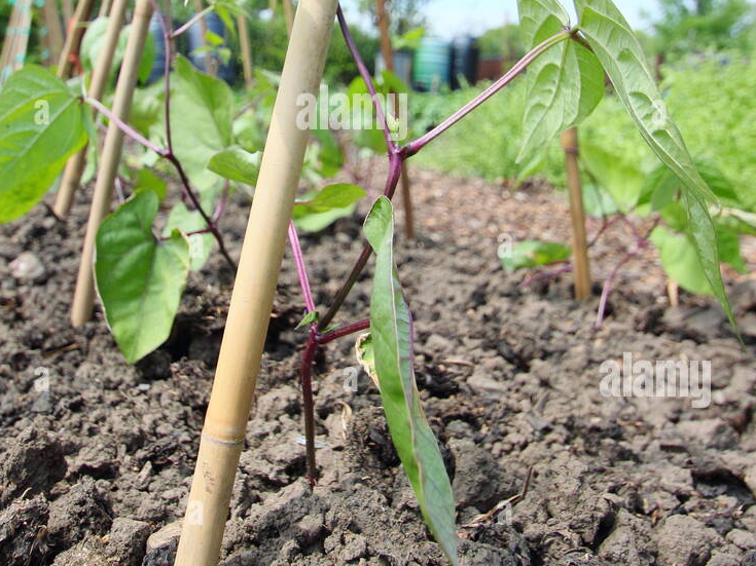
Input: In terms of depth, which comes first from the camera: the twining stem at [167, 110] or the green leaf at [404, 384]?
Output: the green leaf
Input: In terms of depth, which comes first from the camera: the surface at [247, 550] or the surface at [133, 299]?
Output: the surface at [247, 550]
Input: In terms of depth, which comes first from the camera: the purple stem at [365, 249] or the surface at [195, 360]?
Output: the purple stem at [365, 249]
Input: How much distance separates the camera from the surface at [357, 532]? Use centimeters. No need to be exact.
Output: 41 cm
